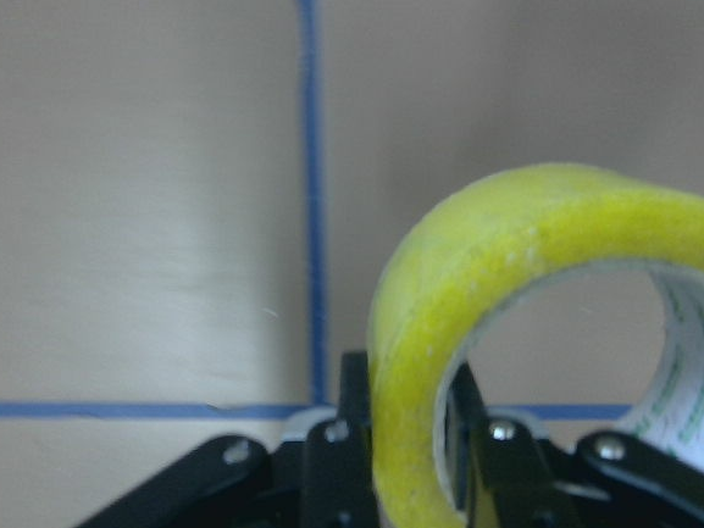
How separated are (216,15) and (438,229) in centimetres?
18.6

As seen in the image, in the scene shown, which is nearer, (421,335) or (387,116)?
(421,335)

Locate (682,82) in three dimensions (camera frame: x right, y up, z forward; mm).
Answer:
(168, 92, 284)

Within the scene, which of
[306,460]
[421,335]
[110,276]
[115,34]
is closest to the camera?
[306,460]

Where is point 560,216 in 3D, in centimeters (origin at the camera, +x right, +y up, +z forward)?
(4.4, 1.0, 11.9)

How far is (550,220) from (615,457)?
0.05 metres

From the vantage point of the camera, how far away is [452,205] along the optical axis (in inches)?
6.50

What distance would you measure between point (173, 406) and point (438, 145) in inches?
7.94

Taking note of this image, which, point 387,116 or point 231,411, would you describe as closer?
point 387,116

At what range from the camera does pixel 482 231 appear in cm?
12.8

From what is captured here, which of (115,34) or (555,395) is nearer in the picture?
(115,34)

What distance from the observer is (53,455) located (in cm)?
32.5

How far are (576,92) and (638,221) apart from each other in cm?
19.1

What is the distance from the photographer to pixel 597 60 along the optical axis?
0.28 meters

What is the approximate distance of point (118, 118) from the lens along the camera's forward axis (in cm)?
28.4

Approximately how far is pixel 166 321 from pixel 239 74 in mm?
134

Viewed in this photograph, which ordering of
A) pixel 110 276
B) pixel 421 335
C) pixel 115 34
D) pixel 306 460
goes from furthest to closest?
pixel 110 276, pixel 115 34, pixel 421 335, pixel 306 460

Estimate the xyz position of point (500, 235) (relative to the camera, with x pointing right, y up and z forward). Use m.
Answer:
(0.032, 0.006, 0.121)

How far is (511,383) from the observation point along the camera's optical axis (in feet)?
1.05

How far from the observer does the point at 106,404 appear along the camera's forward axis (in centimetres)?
31.9

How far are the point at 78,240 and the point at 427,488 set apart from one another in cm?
23.5

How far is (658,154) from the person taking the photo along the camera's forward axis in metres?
0.29

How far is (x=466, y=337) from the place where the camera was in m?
0.13
